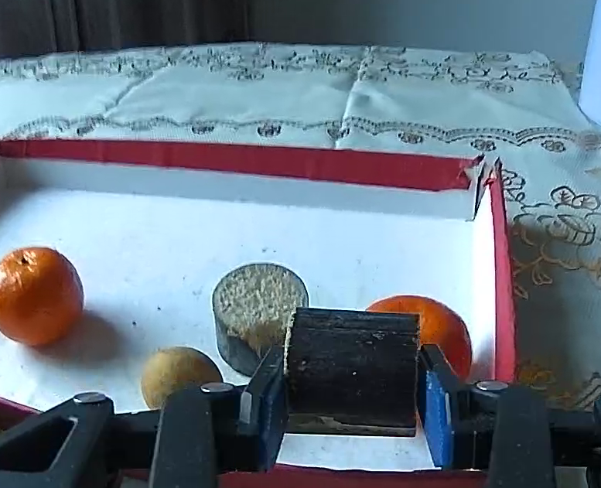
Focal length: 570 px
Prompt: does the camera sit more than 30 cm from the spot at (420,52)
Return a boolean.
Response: true

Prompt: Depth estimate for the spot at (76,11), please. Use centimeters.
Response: 95.9 cm, roughly.

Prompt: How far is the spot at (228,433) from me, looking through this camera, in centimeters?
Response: Roughly 9.2 cm.

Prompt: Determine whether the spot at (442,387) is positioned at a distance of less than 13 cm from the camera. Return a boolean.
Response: true

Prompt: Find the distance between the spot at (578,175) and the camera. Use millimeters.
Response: Around 355 mm.

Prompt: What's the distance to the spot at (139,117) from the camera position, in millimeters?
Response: Depth: 470 mm.

